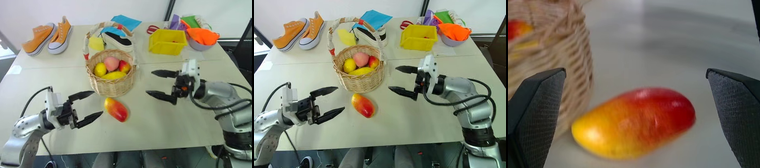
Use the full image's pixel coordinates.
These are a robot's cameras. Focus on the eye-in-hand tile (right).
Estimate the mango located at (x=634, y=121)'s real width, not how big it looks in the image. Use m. approximately 0.053 m
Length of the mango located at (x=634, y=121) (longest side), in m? approximately 0.101 m
